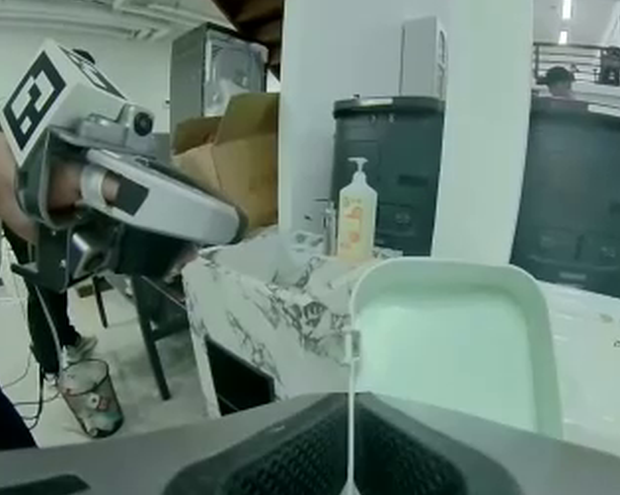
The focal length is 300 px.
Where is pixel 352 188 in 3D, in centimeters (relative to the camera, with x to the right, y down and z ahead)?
(11.9, -16.9, 83.3)

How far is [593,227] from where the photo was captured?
0.726 meters

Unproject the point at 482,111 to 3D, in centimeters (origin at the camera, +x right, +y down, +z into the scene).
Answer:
(42.2, -34.6, 62.7)

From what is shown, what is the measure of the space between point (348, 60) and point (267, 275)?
1.321 m

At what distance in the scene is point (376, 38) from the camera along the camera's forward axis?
173.6 cm

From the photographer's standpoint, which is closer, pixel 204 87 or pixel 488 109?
pixel 488 109

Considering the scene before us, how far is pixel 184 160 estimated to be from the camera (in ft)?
5.110

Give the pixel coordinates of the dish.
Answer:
[455, 340]

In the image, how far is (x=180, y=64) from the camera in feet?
6.400

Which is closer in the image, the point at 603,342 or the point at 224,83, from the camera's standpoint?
the point at 603,342

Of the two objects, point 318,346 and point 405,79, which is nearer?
point 318,346

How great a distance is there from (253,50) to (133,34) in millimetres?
1981

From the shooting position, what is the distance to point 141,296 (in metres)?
1.186

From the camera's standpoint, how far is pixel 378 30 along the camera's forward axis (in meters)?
1.738

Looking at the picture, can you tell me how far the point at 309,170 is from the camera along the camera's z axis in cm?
145.2

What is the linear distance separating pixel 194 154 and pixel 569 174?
1616 millimetres

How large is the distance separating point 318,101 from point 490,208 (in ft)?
3.537

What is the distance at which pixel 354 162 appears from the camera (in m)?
1.253
